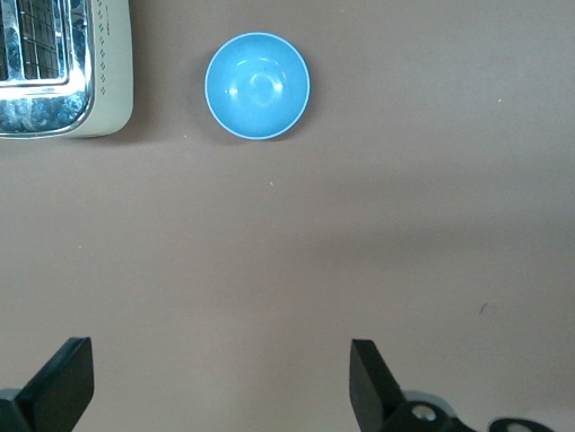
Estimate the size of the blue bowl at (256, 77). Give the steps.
Real size ≈ 13.7 cm
Opposite edges: (256, 33), (256, 138)
Size in pixels = 138 - 33 = 105 px
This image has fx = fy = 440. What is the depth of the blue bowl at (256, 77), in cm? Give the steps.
Distance = focal length · real size / size in pixels = 440 · 13.7 / 105 = 57.4 cm
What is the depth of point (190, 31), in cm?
60.6
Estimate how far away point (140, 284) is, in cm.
65.9
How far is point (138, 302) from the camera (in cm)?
66.3
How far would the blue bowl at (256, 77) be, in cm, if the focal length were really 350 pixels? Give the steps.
Distance = focal length · real size / size in pixels = 350 · 13.7 / 105 = 45.7 cm
